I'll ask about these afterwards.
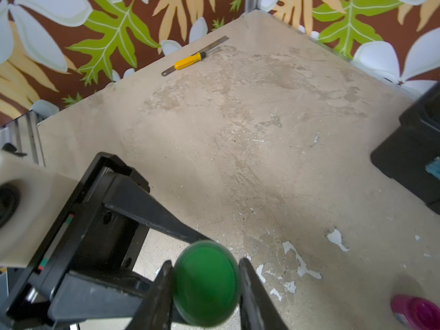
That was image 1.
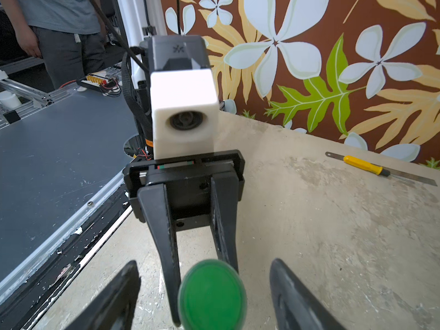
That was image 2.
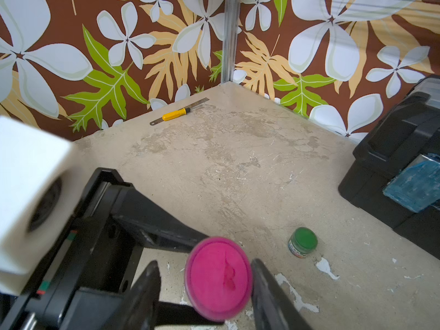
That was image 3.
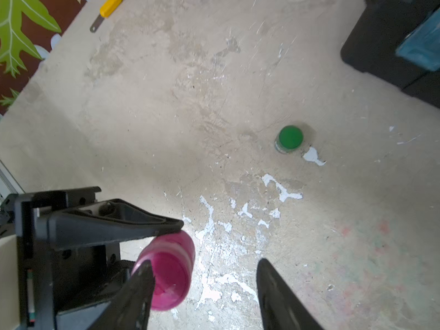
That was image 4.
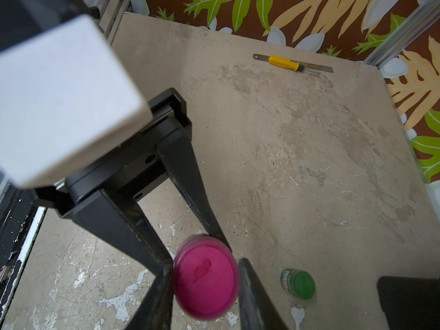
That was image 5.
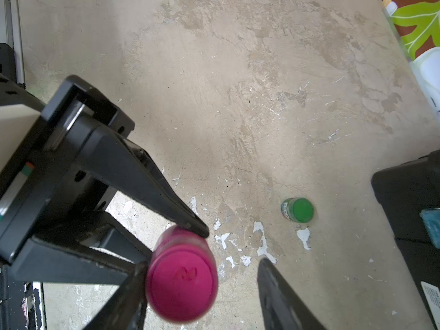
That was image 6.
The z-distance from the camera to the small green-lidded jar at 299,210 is 27 centimetres.
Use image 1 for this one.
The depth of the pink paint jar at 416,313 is 24 centimetres.
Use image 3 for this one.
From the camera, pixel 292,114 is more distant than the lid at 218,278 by 50 centimetres.
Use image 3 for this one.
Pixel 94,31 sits 42 centimetres from the camera.
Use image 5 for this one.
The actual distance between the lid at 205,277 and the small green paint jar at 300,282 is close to 23 centimetres.
